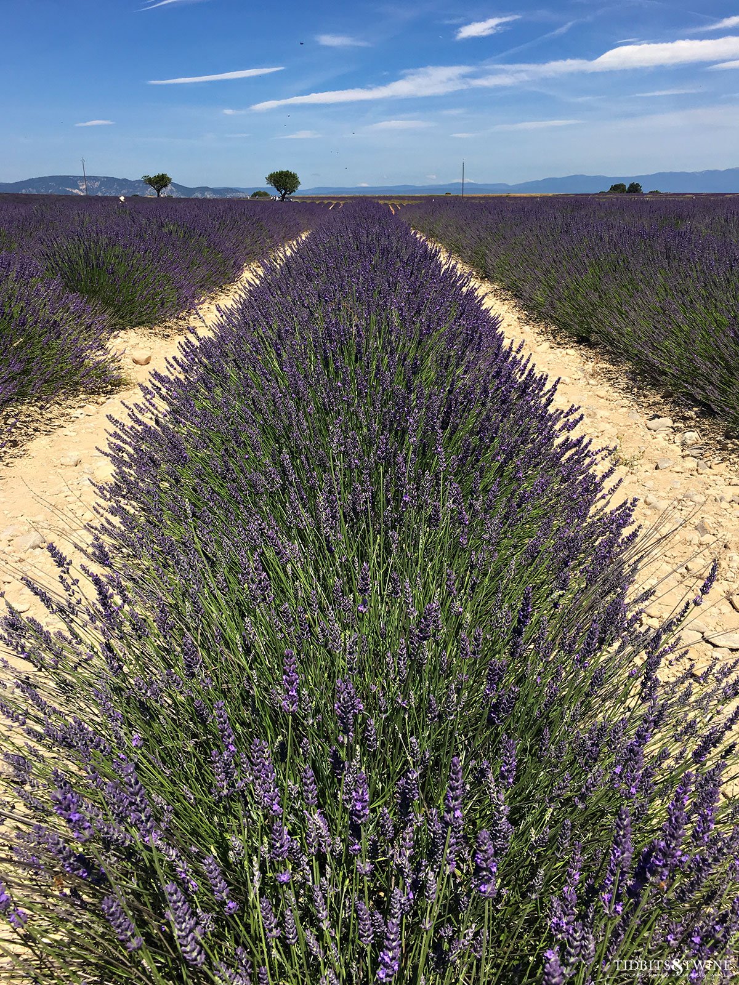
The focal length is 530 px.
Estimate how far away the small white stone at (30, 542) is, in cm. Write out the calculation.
Endpoints: (12, 545), (44, 537)
Actual span ≈ 16.9 cm
Span in pixels = √((44 − 12)² + (545 − 537)²) = 33 px
Distance from the camera = focal length × actual span / span in pixels = 530 × 16.9 / 33 = 271.4 cm
